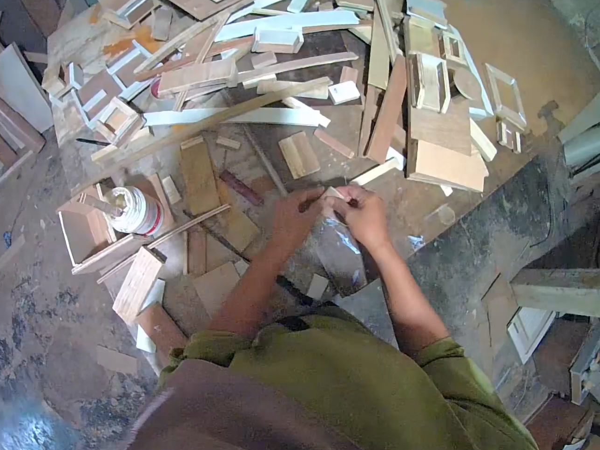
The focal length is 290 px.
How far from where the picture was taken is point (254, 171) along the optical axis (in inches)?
21.83

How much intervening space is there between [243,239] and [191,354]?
0.854ft

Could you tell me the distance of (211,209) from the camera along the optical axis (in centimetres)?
54.1

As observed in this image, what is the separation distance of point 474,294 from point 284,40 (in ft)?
5.827

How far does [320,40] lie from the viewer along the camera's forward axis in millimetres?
565

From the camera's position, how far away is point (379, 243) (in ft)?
1.329

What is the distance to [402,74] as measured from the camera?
1.812 ft

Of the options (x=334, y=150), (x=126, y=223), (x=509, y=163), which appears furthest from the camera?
(x=509, y=163)

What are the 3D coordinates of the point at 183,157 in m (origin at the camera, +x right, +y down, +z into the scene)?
(-0.241, -0.143, 0.551)

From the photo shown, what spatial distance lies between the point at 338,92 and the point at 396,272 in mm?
371

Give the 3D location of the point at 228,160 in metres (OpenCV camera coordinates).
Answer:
(-0.145, -0.133, 0.565)

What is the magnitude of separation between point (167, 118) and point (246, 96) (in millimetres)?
178

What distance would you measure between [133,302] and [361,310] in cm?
121.7

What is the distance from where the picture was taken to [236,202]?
551mm

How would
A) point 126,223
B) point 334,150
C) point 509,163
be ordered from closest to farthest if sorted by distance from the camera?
point 126,223 < point 334,150 < point 509,163

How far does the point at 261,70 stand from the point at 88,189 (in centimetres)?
46.5

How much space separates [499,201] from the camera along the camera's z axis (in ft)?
5.428

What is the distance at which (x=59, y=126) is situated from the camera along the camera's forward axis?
53.8 centimetres

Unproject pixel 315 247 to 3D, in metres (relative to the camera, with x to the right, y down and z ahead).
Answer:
(0.029, 0.042, 0.539)

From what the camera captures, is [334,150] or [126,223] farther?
[334,150]

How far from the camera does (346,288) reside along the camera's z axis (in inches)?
21.03
